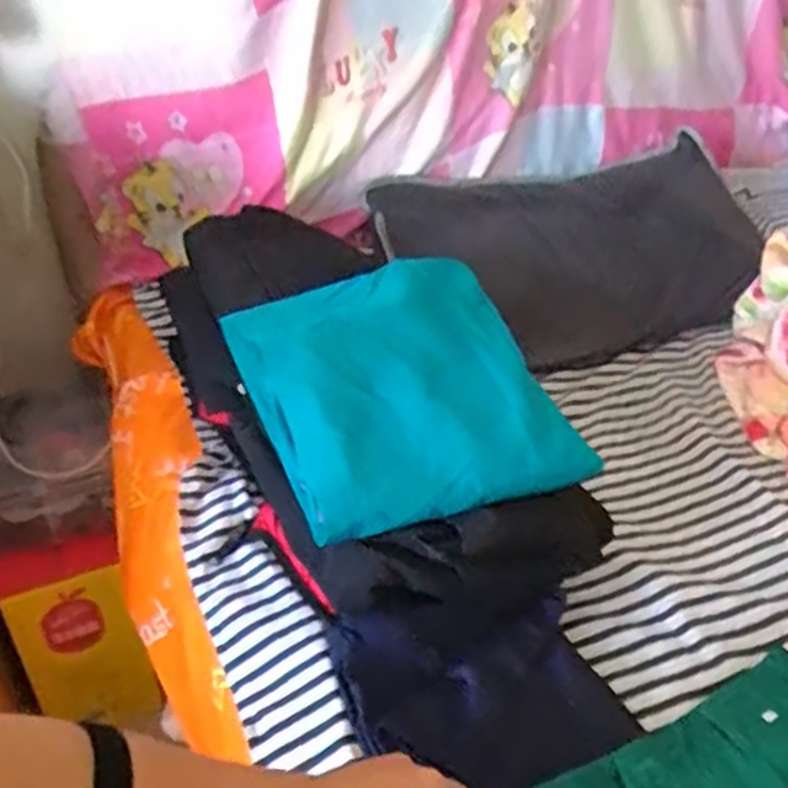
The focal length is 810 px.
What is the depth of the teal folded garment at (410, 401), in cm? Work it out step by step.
Opposite edges: (220, 319), (600, 471)
Real size ≈ 37.4 cm
Size in the image = sqrt((600 - 220)^2 + (471 - 319)^2) = 409 px
Depth = focal length * real size / size in the image = 810 * 37.4 / 409 = 74.1 cm
